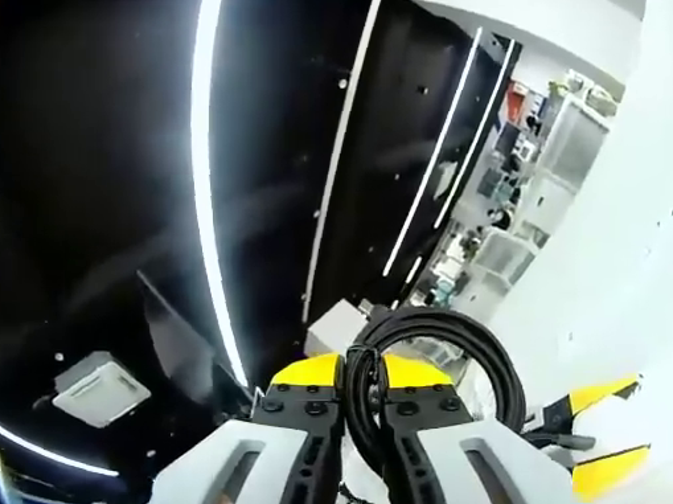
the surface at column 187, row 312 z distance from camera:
2.423 meters.
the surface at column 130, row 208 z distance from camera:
1.588 meters.
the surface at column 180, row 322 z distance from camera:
0.642 meters.
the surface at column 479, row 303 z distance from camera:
2.494 meters.
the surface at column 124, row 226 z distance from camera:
1.613 meters.
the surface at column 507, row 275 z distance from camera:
2.086 meters.
